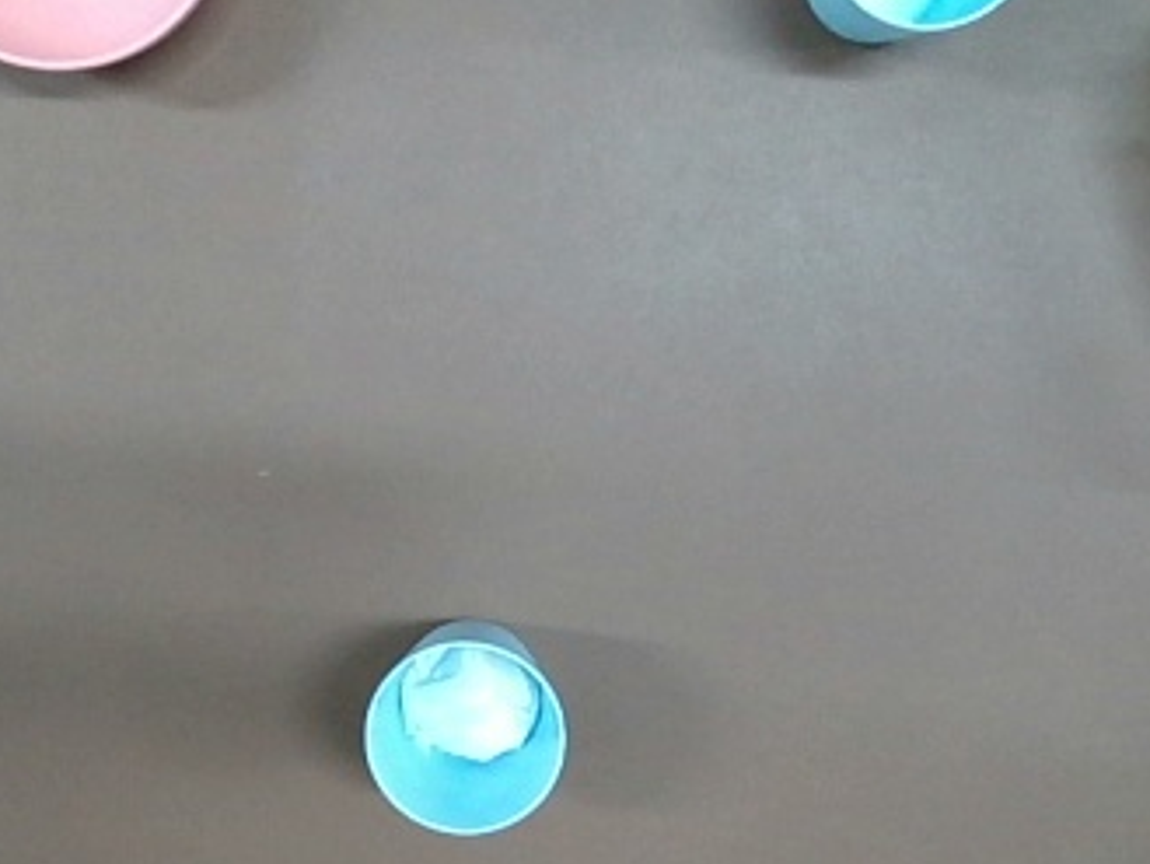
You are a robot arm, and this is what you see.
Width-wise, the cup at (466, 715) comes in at 3 inches.
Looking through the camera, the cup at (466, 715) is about 23 inches away.
